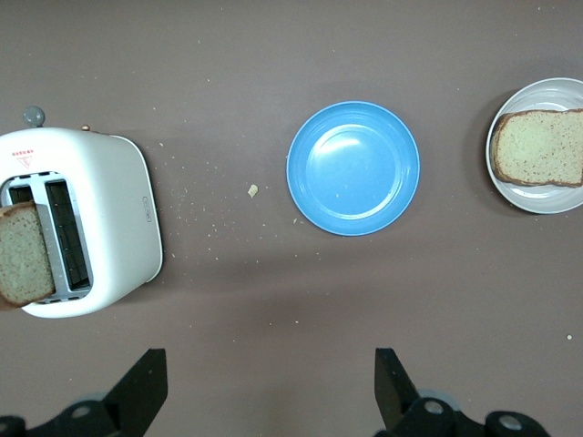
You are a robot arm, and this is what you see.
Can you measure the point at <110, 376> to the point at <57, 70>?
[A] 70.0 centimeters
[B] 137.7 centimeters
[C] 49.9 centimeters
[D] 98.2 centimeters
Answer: C
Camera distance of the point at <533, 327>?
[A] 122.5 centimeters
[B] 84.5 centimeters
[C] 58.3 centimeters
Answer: C
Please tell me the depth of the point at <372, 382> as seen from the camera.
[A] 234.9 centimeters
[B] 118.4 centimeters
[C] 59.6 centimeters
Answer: C
